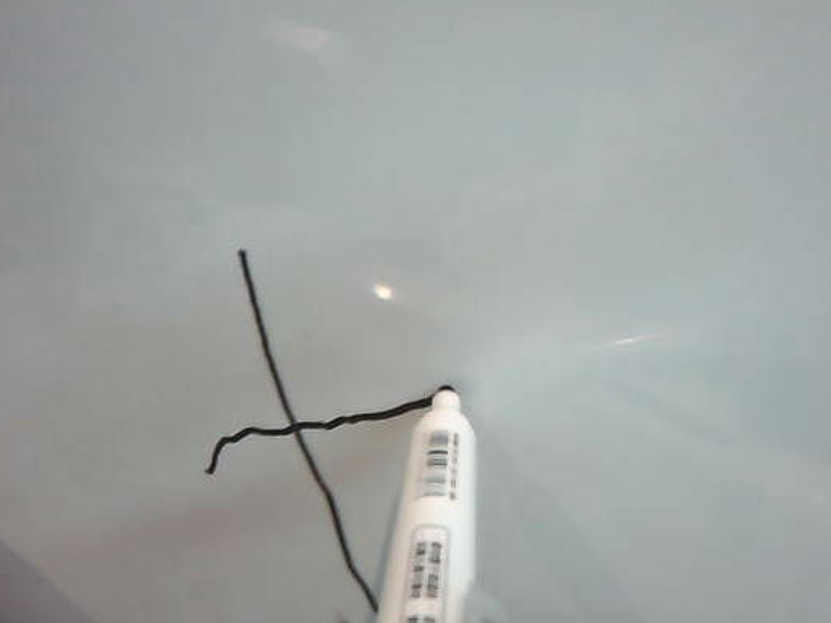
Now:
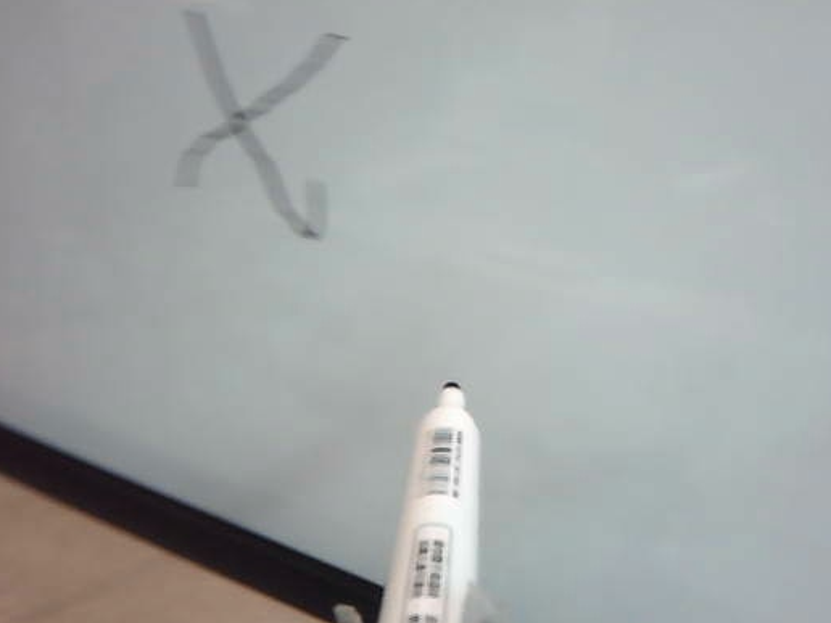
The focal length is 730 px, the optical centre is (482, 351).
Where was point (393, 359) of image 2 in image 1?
out of view
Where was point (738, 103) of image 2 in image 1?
out of view
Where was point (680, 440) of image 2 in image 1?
out of view
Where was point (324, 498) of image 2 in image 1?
out of view
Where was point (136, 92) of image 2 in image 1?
[153, 330]
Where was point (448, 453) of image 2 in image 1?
moved
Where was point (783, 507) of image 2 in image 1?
out of view
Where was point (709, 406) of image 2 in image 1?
out of view
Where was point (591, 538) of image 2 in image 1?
out of view
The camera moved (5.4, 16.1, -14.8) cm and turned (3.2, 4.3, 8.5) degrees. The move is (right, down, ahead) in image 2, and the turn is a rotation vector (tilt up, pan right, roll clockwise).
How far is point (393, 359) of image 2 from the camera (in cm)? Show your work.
Same point in image 1: out of view, so can't triangulate
Depth ≈ 36.8 cm
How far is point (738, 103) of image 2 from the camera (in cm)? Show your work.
Same point in image 1: out of view, so can't triangulate
Depth ≈ 26.9 cm
